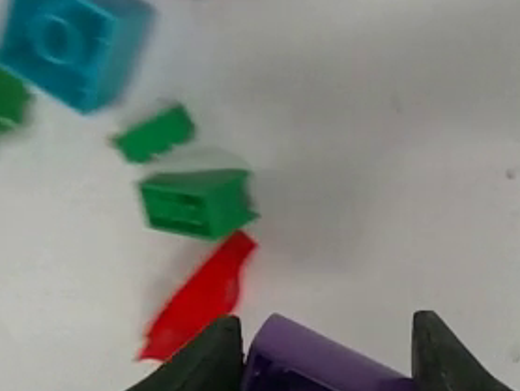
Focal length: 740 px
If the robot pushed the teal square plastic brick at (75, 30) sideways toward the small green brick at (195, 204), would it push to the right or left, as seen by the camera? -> right
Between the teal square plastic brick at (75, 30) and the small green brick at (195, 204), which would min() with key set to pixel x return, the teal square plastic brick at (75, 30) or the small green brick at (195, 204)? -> the teal square plastic brick
